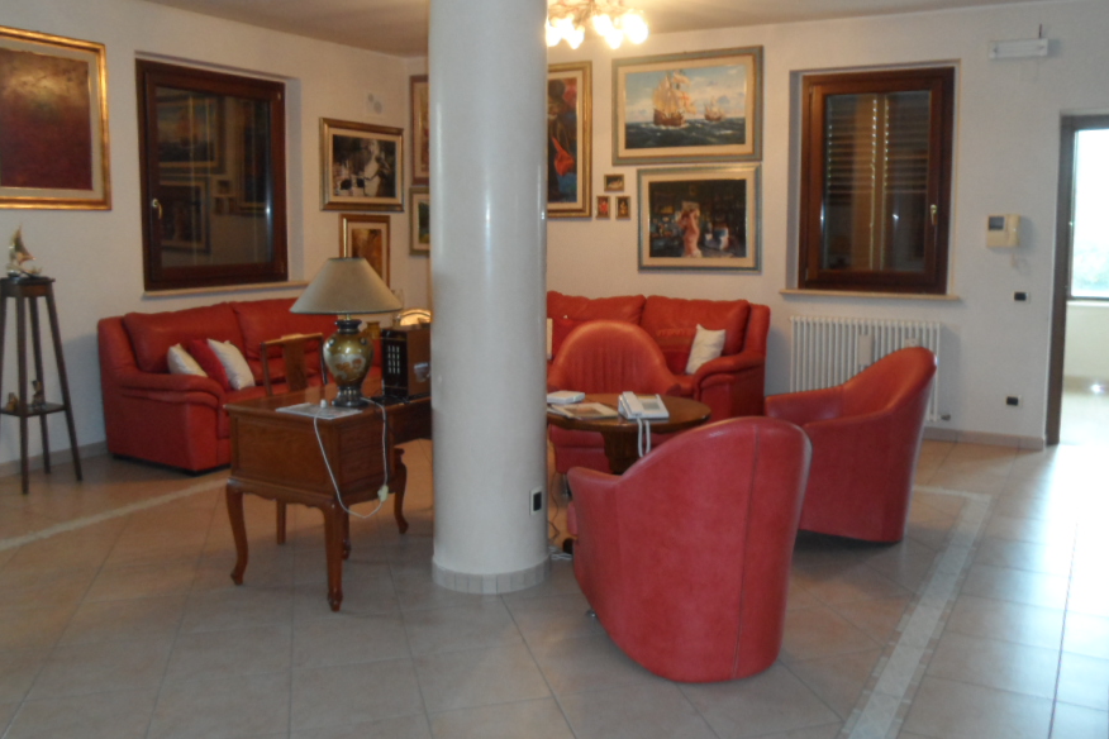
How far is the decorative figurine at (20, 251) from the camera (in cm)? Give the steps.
Edges: (17, 228), (39, 274)
Physical size ≈ 28.7 cm
Size in pixels = sqrt((39 - 17)^2 + (274 - 228)^2) = 51 px
Focal length ≈ 940 px
Distance = focal length * physical size / size in pixels = 940 * 28.7 / 51 = 529.0 cm
